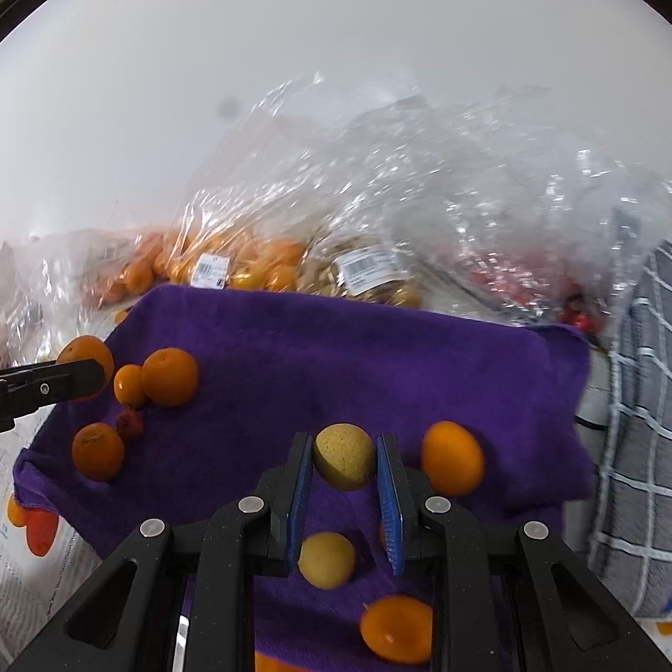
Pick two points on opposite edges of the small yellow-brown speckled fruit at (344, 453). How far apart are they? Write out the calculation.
True size ≈ 2.5 cm
Edges: (344, 423), (344, 490)
Size in pixels = 490 − 423 = 67 px
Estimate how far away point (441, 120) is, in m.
0.213
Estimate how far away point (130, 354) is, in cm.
24.1
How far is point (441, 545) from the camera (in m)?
0.067
